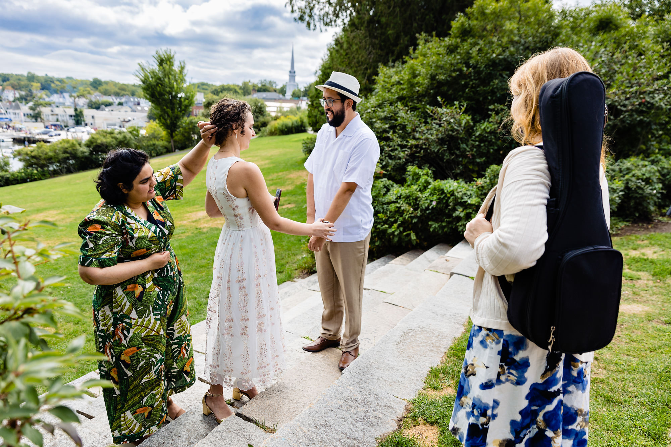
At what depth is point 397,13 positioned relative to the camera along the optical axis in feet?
42.6

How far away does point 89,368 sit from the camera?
3.91m

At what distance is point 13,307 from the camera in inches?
30.6

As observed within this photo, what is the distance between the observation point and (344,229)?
296 centimetres

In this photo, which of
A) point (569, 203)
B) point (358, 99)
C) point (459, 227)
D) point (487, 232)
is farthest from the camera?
point (459, 227)

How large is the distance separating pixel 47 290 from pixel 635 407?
3276 millimetres

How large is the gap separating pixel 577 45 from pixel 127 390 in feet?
33.3

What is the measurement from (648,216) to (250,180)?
26.0 ft

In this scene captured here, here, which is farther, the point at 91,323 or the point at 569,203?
the point at 91,323

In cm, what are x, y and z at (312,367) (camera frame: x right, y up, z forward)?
(-19, -117, 303)

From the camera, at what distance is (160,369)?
245 centimetres

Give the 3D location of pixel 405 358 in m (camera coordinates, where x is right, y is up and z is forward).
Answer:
(0.53, -1.02, 2.82)

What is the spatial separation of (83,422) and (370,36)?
1426cm

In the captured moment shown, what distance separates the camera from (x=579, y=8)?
10.0 m

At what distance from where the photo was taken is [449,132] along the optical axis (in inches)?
297

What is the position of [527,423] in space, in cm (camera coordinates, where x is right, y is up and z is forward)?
(82, -86, 159)

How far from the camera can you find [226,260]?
2494 mm

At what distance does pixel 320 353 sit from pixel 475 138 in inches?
234

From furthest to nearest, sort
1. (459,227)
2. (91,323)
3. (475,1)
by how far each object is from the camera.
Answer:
1. (475,1)
2. (459,227)
3. (91,323)

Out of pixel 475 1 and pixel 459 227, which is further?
pixel 475 1

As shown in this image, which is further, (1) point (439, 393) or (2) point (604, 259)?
(1) point (439, 393)

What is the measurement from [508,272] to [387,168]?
6518mm

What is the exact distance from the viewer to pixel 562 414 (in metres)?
1.65
